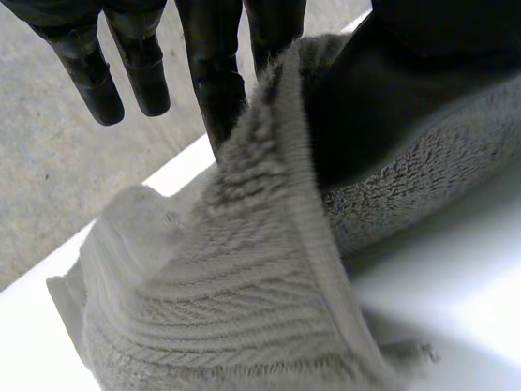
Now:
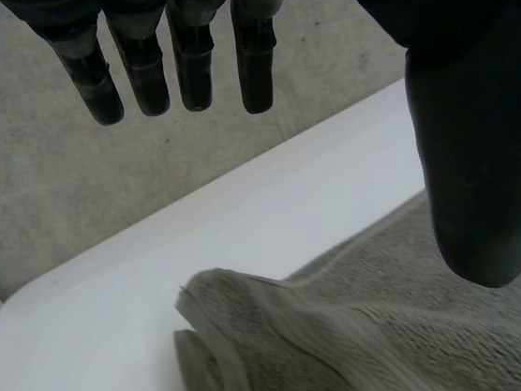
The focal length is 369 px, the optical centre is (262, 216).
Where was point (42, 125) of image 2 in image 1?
out of view
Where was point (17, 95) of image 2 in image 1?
out of view
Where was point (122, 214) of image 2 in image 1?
[11, 263]
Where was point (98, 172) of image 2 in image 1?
out of view
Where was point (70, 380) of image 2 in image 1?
out of view
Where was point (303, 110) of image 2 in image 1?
[188, 121]
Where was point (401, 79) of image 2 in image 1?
hidden
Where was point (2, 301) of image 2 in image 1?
out of view
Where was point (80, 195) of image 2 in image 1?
out of view
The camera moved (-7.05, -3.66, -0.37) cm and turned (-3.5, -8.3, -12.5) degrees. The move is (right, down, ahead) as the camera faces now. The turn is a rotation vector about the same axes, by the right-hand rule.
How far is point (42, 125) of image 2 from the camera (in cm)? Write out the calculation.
Same point in image 1: out of view, so can't triangulate
Depth by eye ~ 55.6 cm
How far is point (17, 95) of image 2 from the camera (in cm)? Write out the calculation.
Same point in image 1: out of view, so can't triangulate
Depth by eye ~ 53.4 cm
